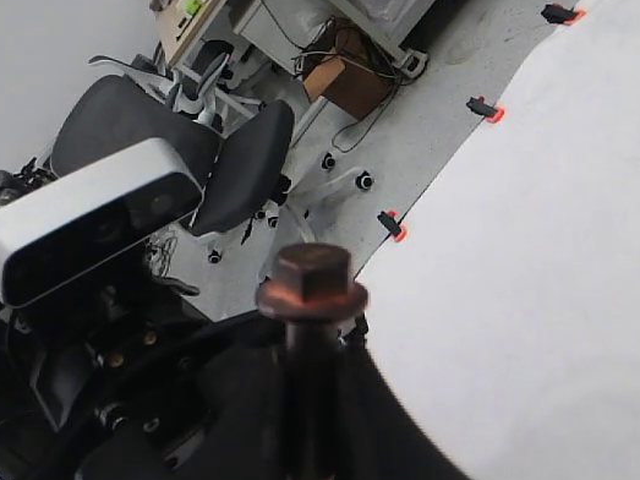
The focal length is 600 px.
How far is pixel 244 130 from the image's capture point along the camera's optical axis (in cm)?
248.2

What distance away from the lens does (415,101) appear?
7.778 feet

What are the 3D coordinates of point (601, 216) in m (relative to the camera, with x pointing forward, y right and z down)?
(0.503, 0.230, -0.020)

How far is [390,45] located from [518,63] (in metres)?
0.656

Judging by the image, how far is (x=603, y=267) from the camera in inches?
18.83

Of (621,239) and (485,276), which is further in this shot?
(485,276)

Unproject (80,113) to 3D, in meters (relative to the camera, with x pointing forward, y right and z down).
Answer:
(2.515, -1.015, -0.536)

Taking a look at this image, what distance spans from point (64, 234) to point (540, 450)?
1.311 feet

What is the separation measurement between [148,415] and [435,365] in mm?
440

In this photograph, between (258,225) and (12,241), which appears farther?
(258,225)

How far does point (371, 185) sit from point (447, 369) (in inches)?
70.84

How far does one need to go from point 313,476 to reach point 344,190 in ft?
7.776

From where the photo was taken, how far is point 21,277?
0.154 meters

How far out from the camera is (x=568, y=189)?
54.3 cm

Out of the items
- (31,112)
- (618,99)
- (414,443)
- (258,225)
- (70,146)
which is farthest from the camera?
(31,112)

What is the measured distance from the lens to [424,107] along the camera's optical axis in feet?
7.534

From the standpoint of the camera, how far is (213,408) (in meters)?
0.163

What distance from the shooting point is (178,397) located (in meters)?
0.164

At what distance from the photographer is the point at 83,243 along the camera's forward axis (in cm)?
16.2

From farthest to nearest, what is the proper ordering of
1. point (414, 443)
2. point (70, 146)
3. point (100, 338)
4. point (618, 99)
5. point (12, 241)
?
1. point (70, 146)
2. point (618, 99)
3. point (100, 338)
4. point (12, 241)
5. point (414, 443)

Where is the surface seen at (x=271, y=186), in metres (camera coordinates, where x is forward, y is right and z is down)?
(2.151, -0.176, -0.191)

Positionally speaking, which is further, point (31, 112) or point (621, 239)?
point (31, 112)

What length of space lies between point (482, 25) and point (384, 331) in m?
1.913
